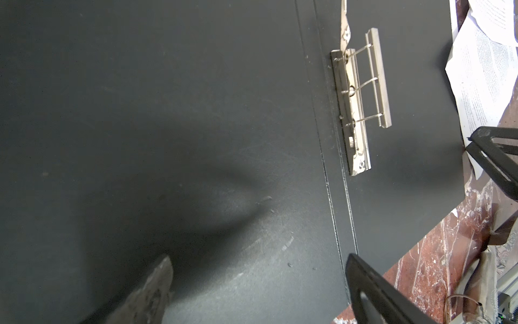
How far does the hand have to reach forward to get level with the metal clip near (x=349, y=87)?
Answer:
9.5 centimetres
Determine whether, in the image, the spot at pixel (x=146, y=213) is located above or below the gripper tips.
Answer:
above
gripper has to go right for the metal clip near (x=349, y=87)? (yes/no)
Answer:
yes
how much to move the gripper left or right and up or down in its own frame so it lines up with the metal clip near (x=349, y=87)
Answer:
7.7 centimetres right, 7.2 centimetres up
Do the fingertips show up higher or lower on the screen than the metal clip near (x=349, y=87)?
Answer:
lower
